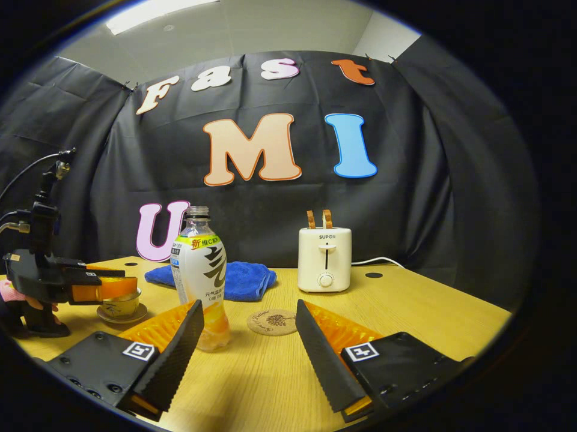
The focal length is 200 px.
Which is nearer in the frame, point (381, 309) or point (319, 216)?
point (381, 309)

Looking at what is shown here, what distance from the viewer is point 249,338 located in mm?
226

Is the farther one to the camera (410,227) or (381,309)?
(410,227)

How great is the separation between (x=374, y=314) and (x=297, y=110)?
0.812 m

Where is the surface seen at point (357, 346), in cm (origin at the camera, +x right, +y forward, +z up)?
(3.7, 6.8, -6.9)

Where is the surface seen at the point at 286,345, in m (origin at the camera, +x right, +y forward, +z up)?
(0.008, 0.210, -0.202)

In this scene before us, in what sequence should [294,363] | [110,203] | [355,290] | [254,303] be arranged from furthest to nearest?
[110,203] > [355,290] > [254,303] > [294,363]

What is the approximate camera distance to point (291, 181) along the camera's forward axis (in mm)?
690

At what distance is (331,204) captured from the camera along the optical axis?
2.204ft

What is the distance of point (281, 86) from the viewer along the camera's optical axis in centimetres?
71.1

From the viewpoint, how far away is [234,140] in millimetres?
713

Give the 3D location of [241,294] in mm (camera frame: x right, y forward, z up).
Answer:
(-96, 380, -196)

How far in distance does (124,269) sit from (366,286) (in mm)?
784

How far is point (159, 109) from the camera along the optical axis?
783mm

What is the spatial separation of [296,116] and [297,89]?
7.56 inches

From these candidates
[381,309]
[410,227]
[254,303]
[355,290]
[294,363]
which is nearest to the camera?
[294,363]

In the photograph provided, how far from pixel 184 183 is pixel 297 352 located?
2.621 ft

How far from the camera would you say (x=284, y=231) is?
695mm

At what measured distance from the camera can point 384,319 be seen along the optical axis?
0.265 meters

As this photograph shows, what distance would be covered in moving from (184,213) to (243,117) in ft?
1.760

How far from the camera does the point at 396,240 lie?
63.6cm

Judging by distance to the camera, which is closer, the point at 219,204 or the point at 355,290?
the point at 355,290

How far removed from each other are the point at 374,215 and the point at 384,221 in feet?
0.146
